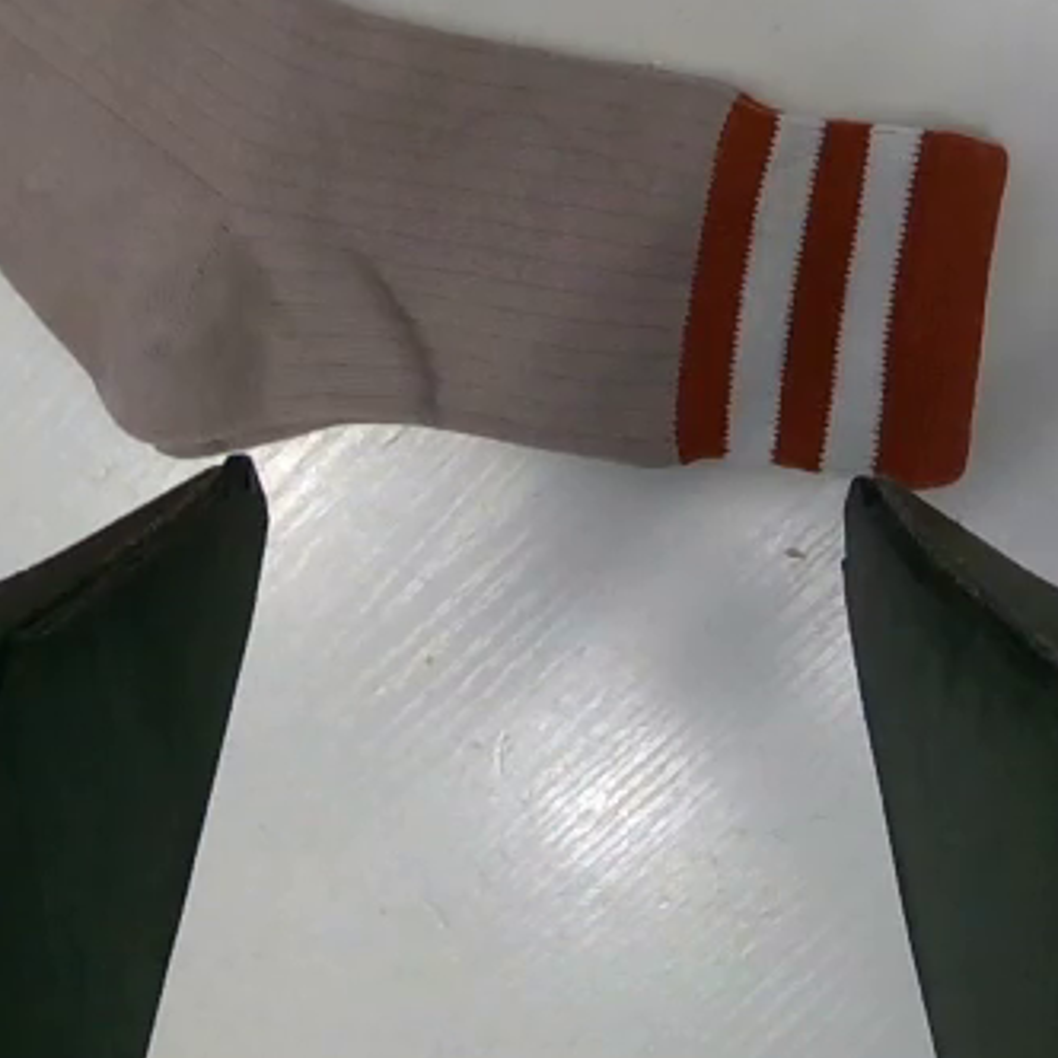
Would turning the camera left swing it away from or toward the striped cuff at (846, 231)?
away from
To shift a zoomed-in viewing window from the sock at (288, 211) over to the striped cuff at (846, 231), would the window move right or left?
right
